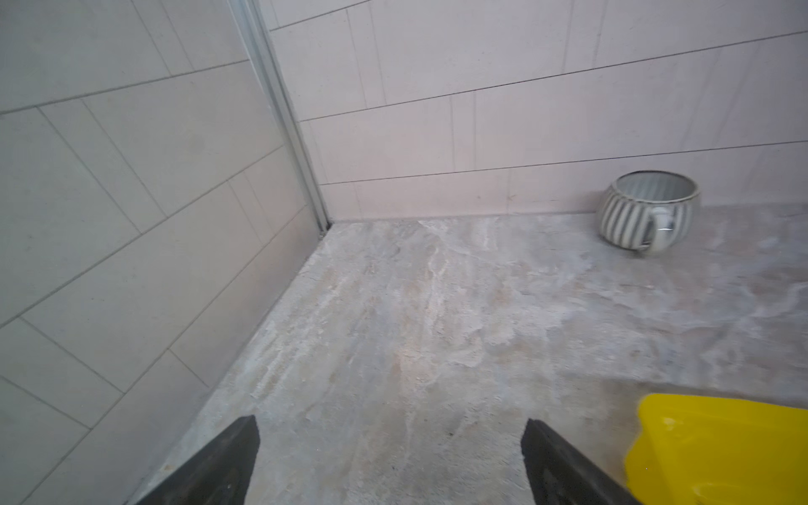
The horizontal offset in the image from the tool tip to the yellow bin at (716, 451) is twenty centimetres to the right.
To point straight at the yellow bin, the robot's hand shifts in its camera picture down.
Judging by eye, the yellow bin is seventeen centimetres from the camera.
